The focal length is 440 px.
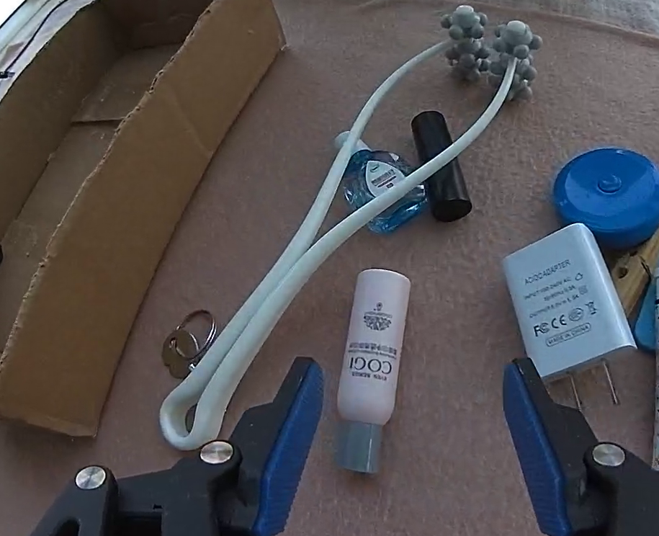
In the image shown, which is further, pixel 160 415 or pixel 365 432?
pixel 160 415

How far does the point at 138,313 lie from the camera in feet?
0.655

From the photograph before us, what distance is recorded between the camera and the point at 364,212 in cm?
16.5

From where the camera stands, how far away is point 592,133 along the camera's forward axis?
0.183 meters

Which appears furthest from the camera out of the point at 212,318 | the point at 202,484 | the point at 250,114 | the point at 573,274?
the point at 250,114

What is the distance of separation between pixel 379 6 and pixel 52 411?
29.5cm

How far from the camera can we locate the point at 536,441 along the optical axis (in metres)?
0.078

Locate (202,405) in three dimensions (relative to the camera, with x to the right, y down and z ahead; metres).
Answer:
(-0.049, 0.050, 0.156)

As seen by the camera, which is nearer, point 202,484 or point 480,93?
point 202,484

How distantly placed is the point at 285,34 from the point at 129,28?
137 mm

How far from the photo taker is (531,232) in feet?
0.558

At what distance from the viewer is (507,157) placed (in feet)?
0.618

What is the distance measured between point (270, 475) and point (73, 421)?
0.138m

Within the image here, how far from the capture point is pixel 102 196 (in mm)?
157

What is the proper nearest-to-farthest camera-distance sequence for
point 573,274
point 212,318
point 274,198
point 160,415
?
point 573,274 → point 160,415 → point 212,318 → point 274,198

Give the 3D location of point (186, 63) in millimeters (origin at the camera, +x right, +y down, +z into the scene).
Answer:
(-67, -89, 178)

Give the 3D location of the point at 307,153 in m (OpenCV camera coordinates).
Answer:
(-0.012, -0.056, 0.215)

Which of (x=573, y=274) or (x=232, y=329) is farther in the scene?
(x=232, y=329)

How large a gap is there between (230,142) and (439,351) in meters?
0.155

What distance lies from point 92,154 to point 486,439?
275 millimetres

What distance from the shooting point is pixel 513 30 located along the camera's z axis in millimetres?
165

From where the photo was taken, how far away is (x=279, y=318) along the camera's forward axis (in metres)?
0.165

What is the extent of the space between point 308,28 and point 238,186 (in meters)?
0.130
